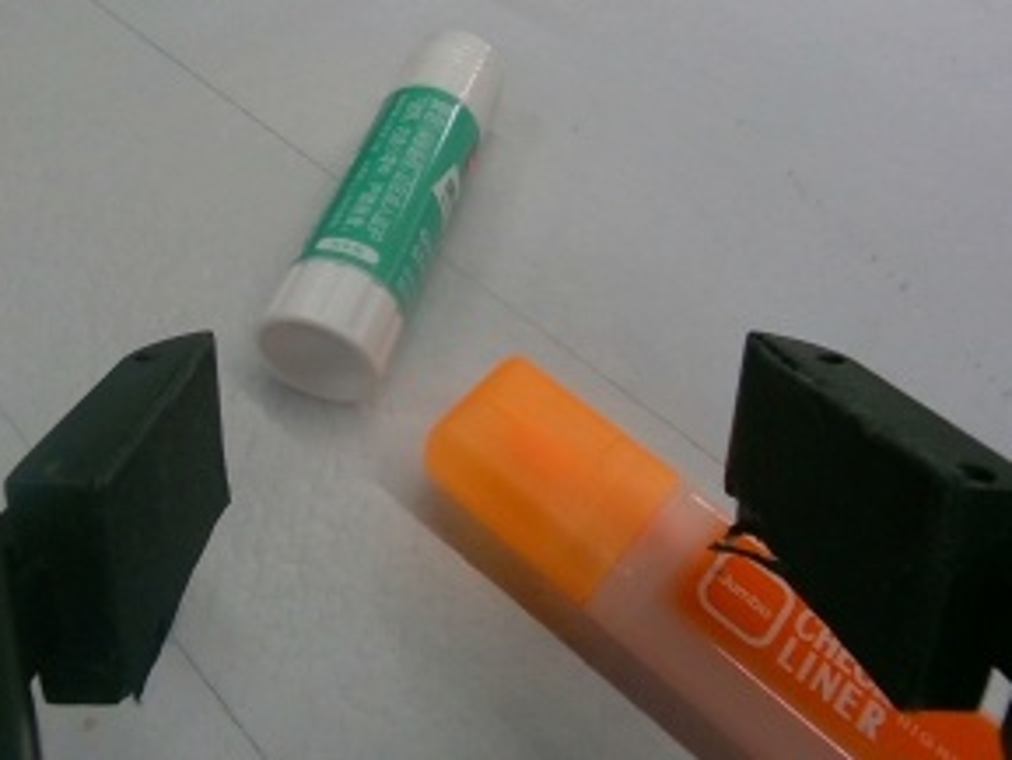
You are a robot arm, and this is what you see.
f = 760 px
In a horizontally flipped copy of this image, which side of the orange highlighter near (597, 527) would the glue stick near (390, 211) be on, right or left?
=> right
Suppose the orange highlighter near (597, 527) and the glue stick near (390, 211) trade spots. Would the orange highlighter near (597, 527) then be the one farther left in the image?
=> yes
